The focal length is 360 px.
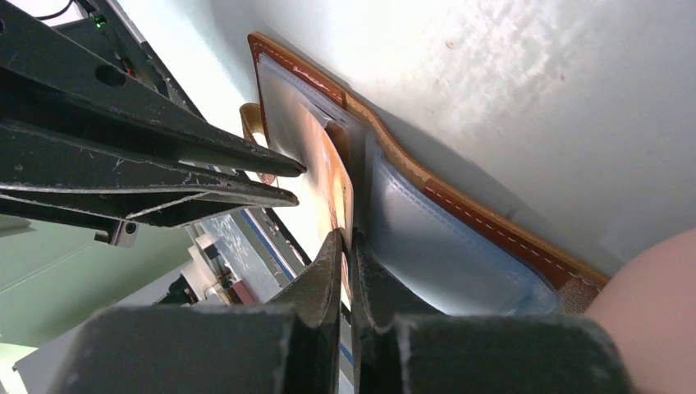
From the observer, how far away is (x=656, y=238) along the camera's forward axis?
66mm

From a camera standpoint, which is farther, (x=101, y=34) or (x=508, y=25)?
(x=101, y=34)

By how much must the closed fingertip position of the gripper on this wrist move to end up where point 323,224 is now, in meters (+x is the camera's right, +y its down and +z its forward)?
(-0.012, -0.003, 0.032)

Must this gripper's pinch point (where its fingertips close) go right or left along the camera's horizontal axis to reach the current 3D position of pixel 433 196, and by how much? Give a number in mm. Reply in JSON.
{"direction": "right", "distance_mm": 26}

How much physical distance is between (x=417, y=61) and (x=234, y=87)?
141 millimetres

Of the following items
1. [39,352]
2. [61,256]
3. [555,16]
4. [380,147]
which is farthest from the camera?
[39,352]

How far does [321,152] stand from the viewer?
14.1 cm

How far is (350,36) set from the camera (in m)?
0.104

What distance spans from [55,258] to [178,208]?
160.0cm

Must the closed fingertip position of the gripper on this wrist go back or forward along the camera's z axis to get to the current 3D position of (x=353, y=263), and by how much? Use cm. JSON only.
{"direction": "back", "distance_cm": 4.6}

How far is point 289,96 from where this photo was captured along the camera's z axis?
0.475 ft

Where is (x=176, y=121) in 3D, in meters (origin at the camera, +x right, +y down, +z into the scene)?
(-0.068, -0.030, 0.137)

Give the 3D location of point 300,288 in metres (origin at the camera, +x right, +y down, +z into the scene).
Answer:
(-0.012, 0.022, 0.085)

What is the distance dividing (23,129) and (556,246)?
0.161 meters

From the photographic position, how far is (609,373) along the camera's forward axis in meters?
0.029

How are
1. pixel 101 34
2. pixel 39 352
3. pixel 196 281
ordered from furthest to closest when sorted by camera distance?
pixel 39 352
pixel 196 281
pixel 101 34

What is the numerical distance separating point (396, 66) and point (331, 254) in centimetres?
5.8

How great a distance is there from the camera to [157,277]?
6.156ft

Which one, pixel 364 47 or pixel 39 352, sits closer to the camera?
pixel 364 47

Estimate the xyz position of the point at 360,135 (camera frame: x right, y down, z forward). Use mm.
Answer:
(3, -21, 122)

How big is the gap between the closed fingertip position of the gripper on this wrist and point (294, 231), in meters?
0.110

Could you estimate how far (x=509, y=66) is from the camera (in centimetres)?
7.2

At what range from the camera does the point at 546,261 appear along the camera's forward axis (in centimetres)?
8.6

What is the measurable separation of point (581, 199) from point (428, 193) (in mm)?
41

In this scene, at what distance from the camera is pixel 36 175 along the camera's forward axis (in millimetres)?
114

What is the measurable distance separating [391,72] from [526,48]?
3.9cm

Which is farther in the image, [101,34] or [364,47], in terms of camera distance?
[101,34]
